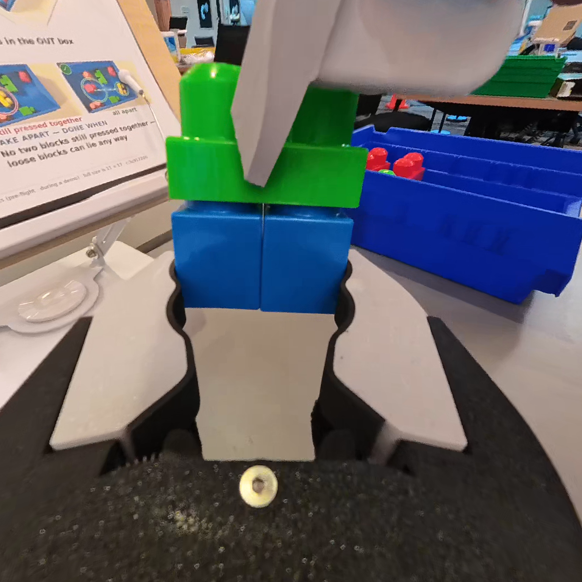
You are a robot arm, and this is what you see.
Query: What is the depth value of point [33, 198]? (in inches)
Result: around 7.1 inches
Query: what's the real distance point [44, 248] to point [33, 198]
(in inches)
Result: around 1.3 inches
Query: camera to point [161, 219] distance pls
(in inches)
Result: around 18.0 inches
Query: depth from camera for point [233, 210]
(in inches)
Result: around 4.0 inches
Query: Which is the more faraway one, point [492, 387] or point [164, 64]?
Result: point [164, 64]
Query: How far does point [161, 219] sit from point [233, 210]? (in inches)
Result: around 16.1 inches
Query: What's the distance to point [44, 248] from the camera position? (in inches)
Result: around 7.3 inches
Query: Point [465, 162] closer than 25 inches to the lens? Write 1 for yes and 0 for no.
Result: 1
